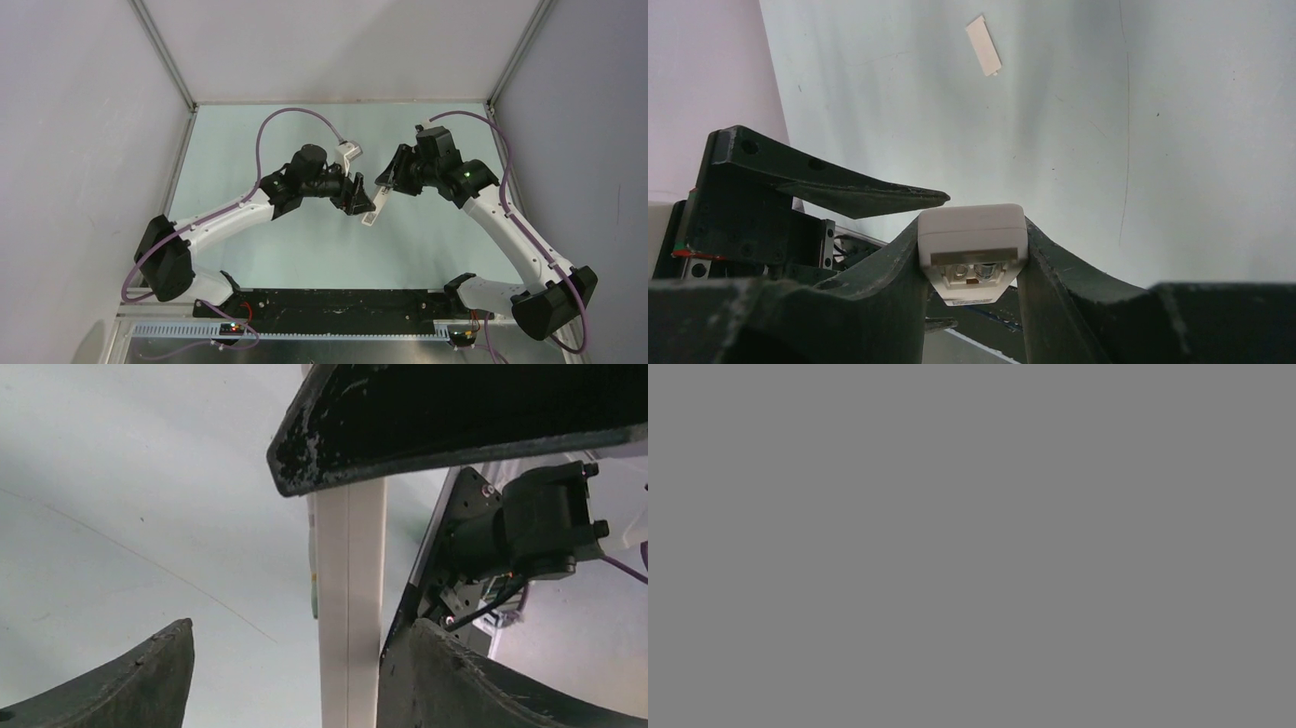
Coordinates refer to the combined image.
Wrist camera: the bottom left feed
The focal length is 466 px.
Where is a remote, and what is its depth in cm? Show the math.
Pixel: (349, 614)
Edge pixels: (318, 612), (380, 612)
Apparent size = 380 - 318 = 62 px
Physical size: about 1.8 cm
Depth = focal length * physical size / apparent size = 466 * 1.8 / 62 = 13.5 cm
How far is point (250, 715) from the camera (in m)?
0.34
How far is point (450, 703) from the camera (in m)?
0.11
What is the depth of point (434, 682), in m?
0.12
